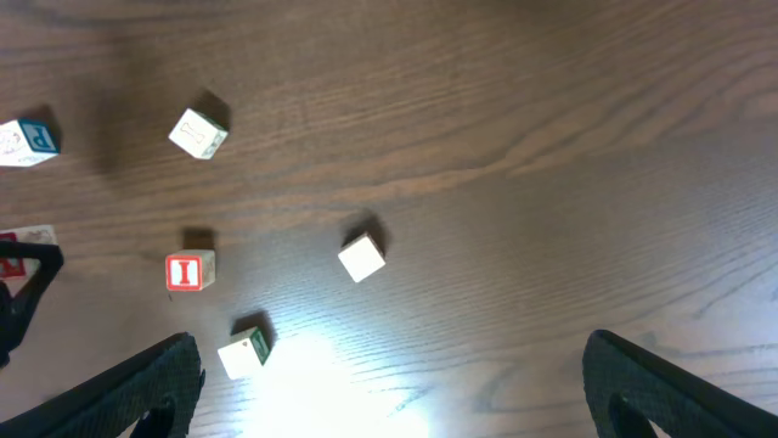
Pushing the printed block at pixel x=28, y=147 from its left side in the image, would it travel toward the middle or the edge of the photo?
the middle

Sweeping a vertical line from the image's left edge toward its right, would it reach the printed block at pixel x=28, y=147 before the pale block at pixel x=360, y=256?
yes

